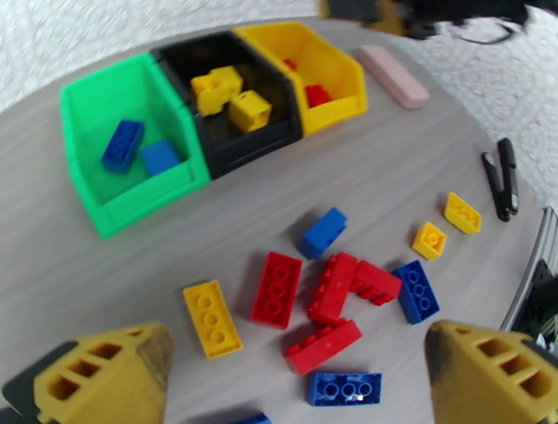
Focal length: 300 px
[request] From the camera, how far is the worktop near (104, 279)? A rough figure will do.
[reply] It's about 9 inches away.
[request] Is the camera closer to the green bin near (150, 196) than to the black bin near (244, 152)? (yes/no)
[reply] Yes.
[request] camera to the surface at (379, 109) longer than camera to the yellow bin near (337, 105)? (yes/no)
[reply] Yes.
